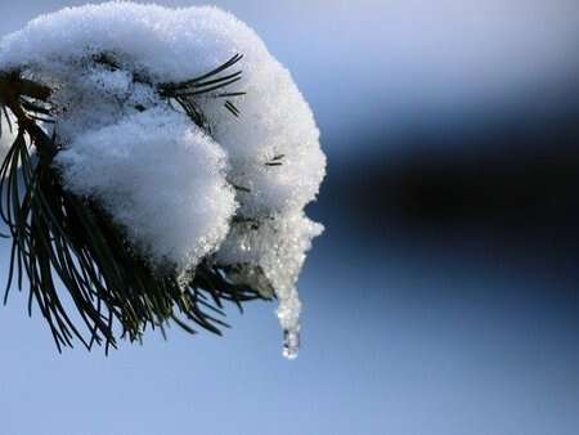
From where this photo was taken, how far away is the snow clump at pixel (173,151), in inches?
About 17.3 inches
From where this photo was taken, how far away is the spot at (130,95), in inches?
About 17.7 inches
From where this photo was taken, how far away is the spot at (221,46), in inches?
About 18.1 inches
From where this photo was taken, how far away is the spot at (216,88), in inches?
About 17.7 inches
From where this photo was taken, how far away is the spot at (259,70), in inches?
About 18.3 inches
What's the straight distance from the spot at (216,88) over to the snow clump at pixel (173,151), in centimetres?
About 2.4 centimetres
